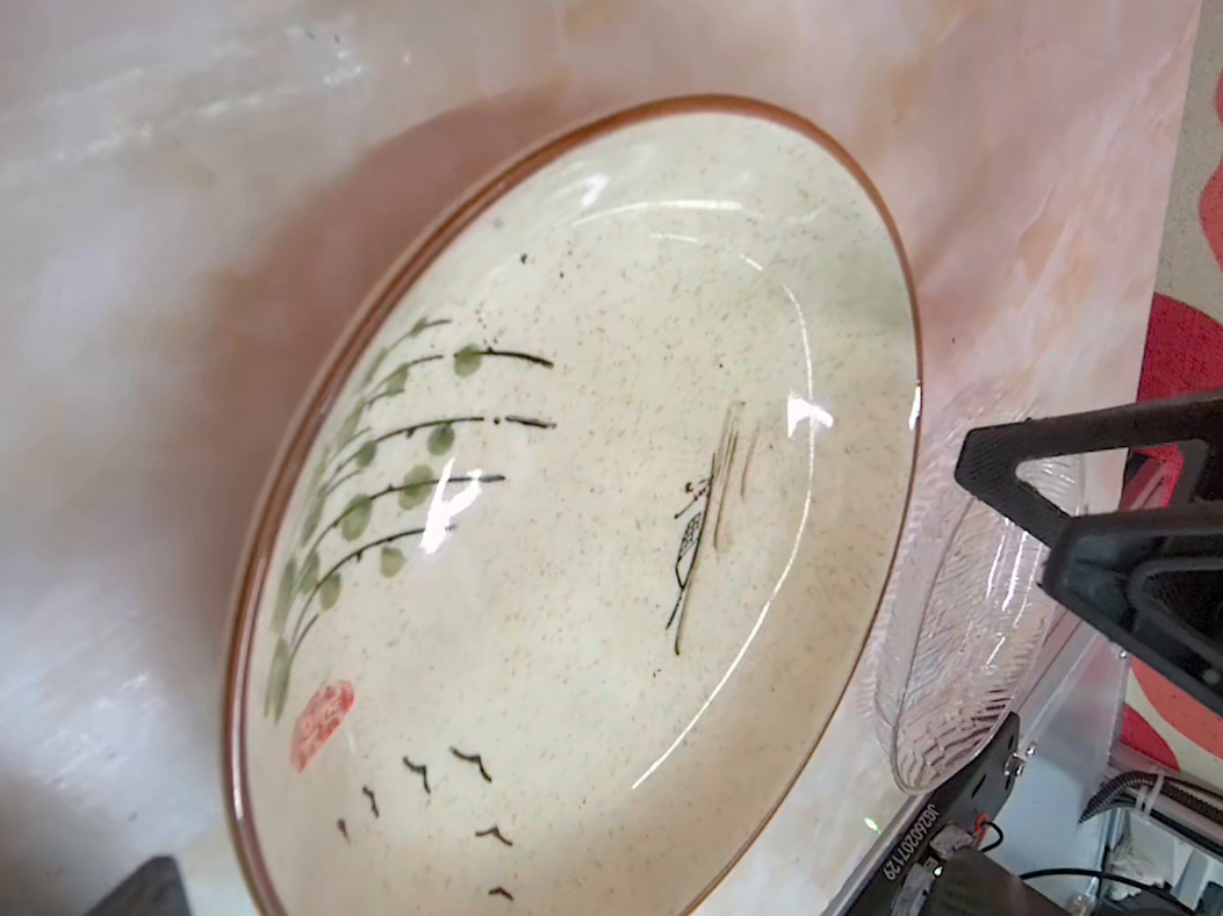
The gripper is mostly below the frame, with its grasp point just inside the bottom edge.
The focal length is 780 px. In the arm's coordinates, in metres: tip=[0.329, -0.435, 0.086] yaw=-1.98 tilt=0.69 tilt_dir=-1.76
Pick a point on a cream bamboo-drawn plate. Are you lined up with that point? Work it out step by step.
Cream bamboo-drawn plate: pixel (587, 492)
Going straight down, the gripper lands at: (339, 657)
Error right in the picture ~ 0.062 m
Error up in the picture ~ 0.012 m
Picture right, in the arm's axes = (cos(yaw), sin(yaw)) = (cos(-1.98), sin(-1.98)) = (-0.398, -0.917)
Picture up, in the arm's axes = (-sin(yaw), cos(yaw)) = (0.917, -0.398)
Move = error right * picture right + error up * picture up = 0.062 * (-0.398, -0.917) + 0.012 * (0.917, -0.398) = (-0.014, -0.062) m
Target = tip + move = (0.329, -0.435) + (-0.014, -0.062) = (0.315, -0.497) m
Length of the move = sqrt((-0.014)**2 + (-0.062)**2) = 0.064 m
Lined up (within 0.02 m)? 0.064 >= 0.02, so no
